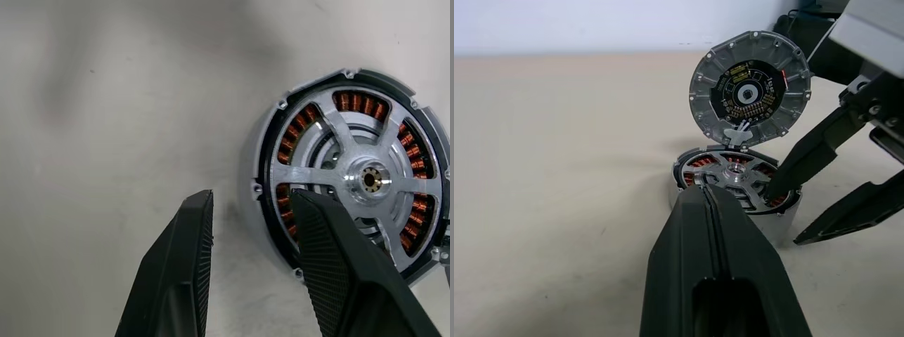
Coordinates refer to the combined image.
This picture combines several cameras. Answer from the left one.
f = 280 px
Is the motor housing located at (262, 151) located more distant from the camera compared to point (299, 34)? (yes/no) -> No.
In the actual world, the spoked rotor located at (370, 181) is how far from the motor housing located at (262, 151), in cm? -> 4.4 cm.
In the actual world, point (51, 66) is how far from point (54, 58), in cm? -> 0.4 cm.
